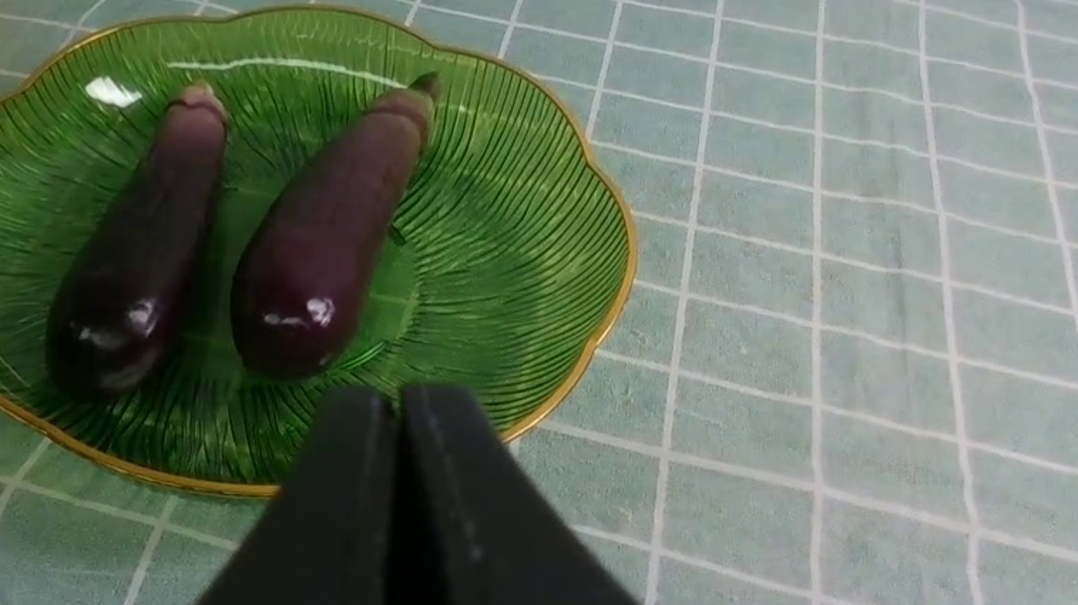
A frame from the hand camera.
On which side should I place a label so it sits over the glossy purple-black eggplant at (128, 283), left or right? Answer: left
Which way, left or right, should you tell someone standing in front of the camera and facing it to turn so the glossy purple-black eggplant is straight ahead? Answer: right
